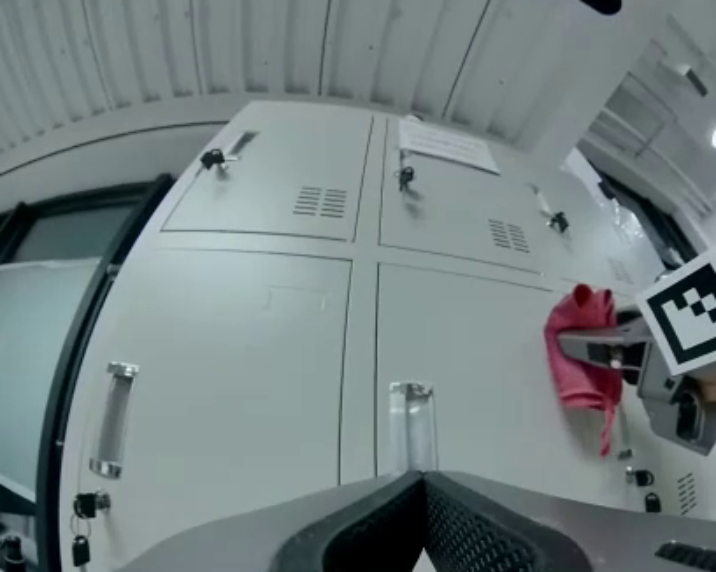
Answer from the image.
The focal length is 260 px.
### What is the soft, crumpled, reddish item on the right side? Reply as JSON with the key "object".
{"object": "cloth"}

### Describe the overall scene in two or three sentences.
A pale metal cabinet with several doors stands against a ribbed wall, with keys hanging from its locks. On the right, a gripper with a black-and-white square marker holds a reddish piece of fabric against the cabinet. The jaws of another gripper are visible at the bottom edge.

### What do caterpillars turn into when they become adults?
Caterpillars turn into butterflies or moths.

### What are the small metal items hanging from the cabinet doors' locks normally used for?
Locking and unlocking the doors

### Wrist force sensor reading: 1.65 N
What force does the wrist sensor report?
The wrist sensor reports a force of 1.65 N.

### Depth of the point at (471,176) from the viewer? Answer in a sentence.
From the viewpoint of this photo, the point at (471,176) is 0.479 meters away.

